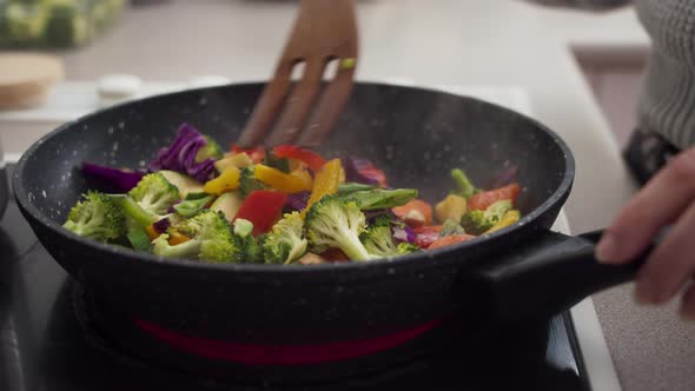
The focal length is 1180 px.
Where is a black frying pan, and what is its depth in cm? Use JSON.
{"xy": [333, 291], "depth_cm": 52.3}
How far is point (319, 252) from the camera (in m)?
0.612
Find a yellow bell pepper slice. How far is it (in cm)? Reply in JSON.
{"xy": [283, 179], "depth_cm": 66.5}
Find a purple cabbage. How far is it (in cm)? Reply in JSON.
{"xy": [185, 156], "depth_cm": 72.0}
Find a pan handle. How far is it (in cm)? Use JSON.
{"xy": [549, 276], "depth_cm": 51.8}
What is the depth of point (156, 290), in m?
0.533
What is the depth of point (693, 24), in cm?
68.2
